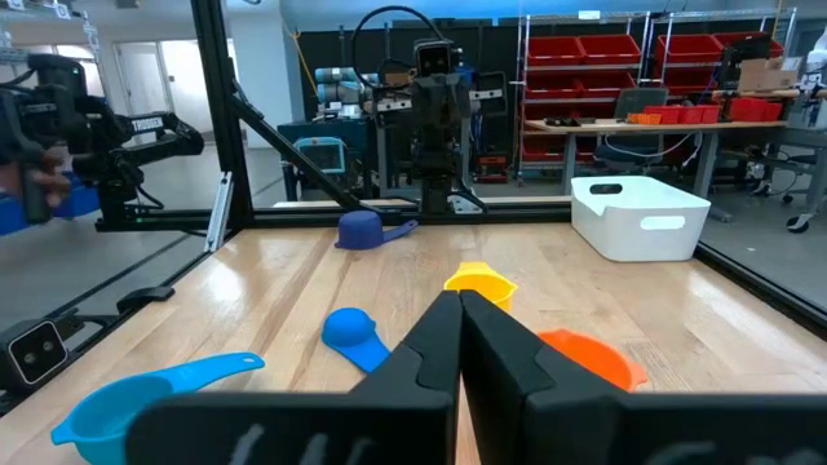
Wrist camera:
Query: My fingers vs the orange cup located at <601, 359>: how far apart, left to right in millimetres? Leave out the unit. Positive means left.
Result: -124
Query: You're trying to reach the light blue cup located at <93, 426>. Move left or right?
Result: left
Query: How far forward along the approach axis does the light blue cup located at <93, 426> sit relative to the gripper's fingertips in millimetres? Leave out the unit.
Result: 124
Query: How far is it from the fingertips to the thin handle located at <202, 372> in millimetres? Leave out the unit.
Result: 296
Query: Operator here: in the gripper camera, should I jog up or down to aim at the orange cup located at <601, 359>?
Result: down
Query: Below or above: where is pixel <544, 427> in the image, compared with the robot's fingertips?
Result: below
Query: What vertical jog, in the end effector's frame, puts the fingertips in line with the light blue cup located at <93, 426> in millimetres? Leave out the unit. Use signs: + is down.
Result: +167
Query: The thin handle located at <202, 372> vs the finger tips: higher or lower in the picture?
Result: lower
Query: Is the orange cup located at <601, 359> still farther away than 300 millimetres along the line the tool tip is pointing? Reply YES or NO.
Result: NO
